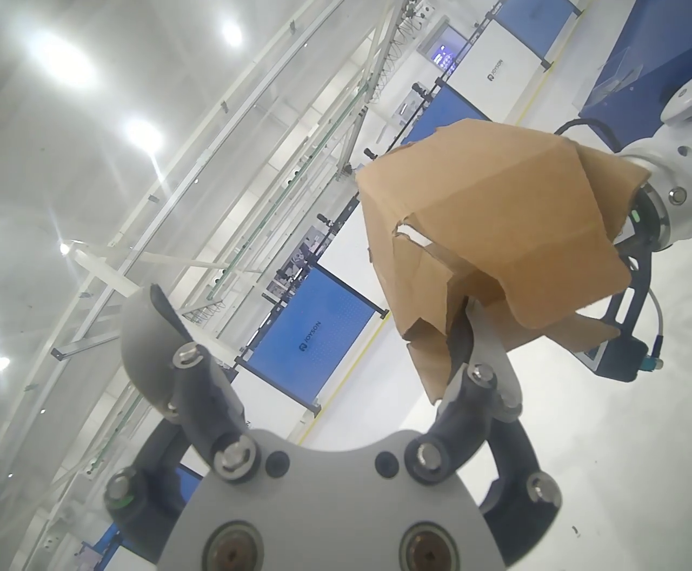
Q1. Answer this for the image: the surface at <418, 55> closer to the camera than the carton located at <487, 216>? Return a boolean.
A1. false

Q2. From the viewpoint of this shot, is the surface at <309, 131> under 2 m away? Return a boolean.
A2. false

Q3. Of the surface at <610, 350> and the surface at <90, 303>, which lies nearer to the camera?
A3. the surface at <610, 350>

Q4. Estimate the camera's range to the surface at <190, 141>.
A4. 3.62 m

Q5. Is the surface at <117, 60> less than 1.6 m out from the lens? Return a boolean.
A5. false

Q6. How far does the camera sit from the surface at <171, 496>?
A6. 0.07 m

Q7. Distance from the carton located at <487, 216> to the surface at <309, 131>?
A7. 6.38 m

